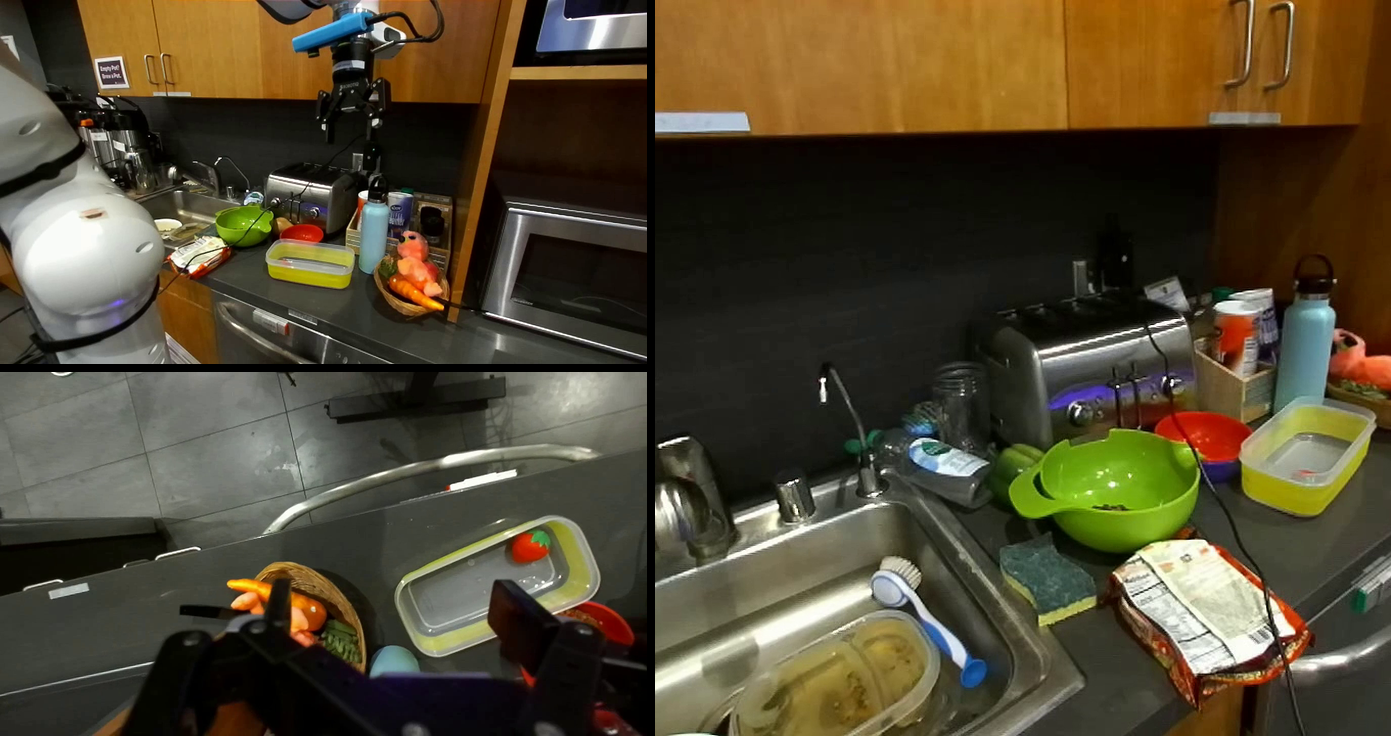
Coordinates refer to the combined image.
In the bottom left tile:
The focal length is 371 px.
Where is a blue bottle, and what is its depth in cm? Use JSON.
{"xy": [394, 661], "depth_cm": 49.6}
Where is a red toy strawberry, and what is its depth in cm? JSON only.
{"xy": [527, 547], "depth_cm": 49.0}
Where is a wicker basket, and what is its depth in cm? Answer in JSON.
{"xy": [329, 595], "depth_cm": 49.6}
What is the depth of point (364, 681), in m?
0.086
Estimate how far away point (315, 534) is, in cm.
55.1
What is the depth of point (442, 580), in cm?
54.7
